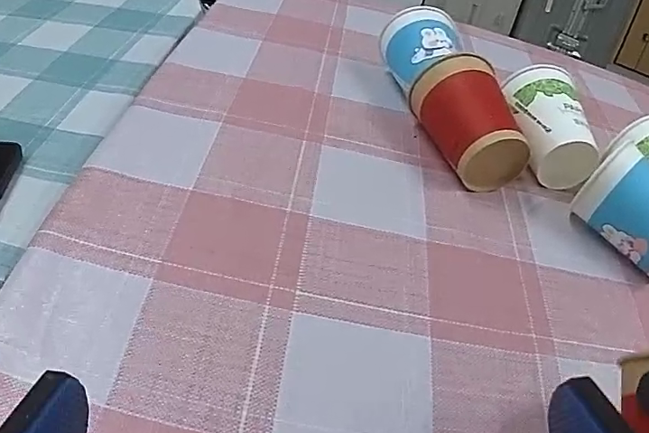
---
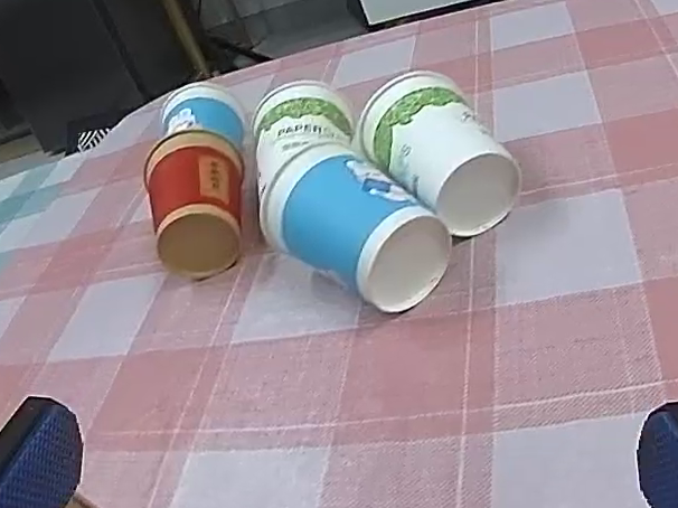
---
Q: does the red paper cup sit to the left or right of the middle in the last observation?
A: left
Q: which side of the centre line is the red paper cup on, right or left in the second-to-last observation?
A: right
